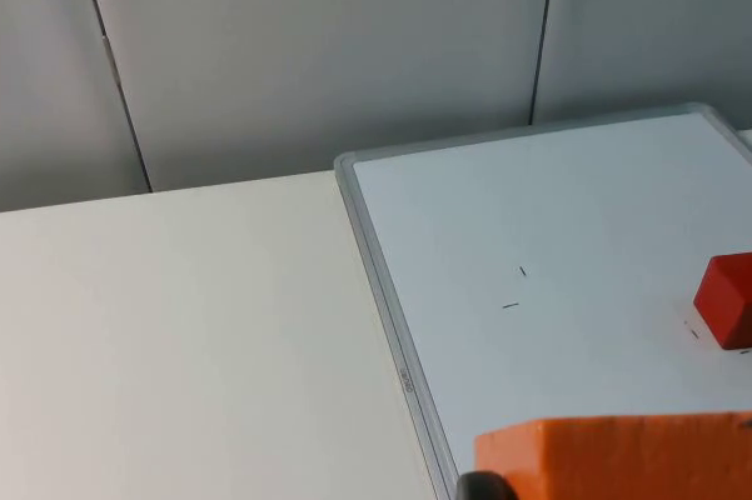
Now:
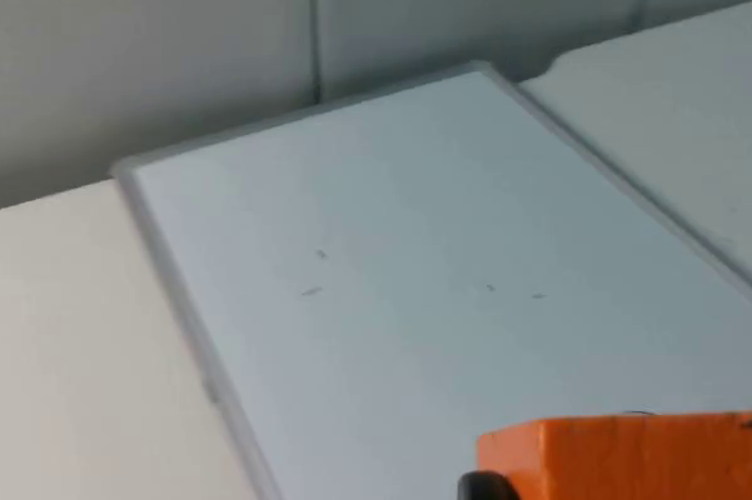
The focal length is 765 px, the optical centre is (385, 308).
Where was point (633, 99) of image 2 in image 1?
out of view
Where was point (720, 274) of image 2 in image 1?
out of view
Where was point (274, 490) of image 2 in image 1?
[453, 481]
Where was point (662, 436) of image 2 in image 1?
on the gripper
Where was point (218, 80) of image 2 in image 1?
[443, 92]
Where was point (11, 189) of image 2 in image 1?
[244, 168]
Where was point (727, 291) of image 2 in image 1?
out of view
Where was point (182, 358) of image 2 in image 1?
[379, 343]
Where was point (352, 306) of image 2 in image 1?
[544, 323]
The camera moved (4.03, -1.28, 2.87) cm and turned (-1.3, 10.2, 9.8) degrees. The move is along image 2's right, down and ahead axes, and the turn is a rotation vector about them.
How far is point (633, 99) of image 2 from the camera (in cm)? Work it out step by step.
In image 1: out of view, so can't triangulate
Depth ~ 77.3 cm
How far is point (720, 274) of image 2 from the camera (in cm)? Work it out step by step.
In image 1: out of view, so can't triangulate
Depth ~ 59.2 cm
